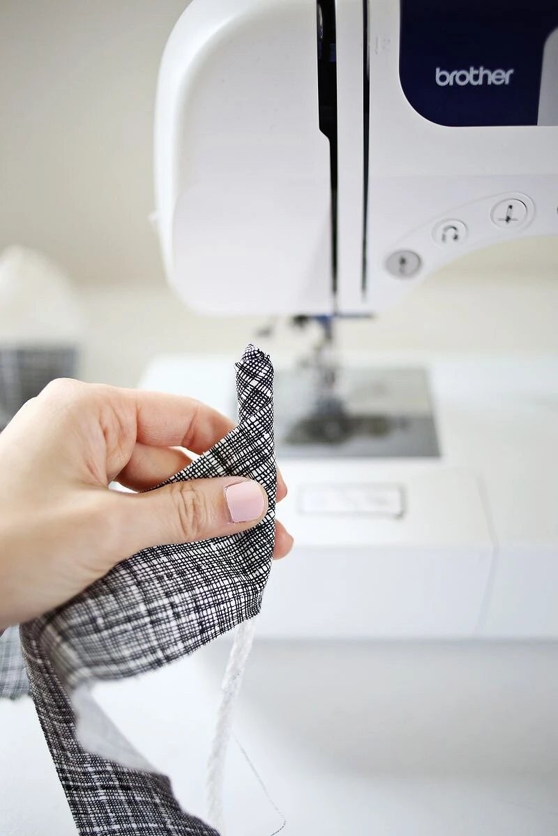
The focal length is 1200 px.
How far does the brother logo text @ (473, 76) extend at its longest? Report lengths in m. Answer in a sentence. In the real world, the longest dimension of the brother logo text @ (473, 76) is about 0.042 metres.
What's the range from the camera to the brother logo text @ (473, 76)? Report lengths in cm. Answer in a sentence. The estimated depth of the brother logo text @ (473, 76) from the camera is 66.8 centimetres.
